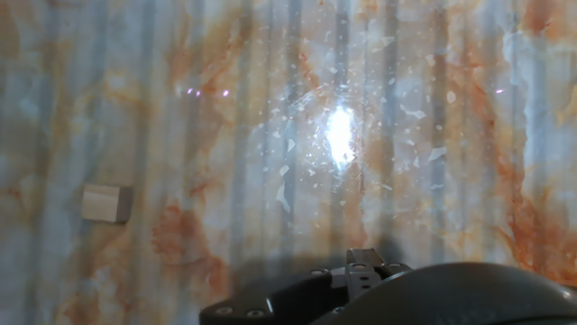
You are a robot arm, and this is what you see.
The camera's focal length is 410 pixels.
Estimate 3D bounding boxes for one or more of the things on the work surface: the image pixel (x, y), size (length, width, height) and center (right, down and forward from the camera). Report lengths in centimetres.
- beige wooden block: [113, 204], [3.4, 3.0, 3.0], [-15.5, 3.5, 35.8] cm

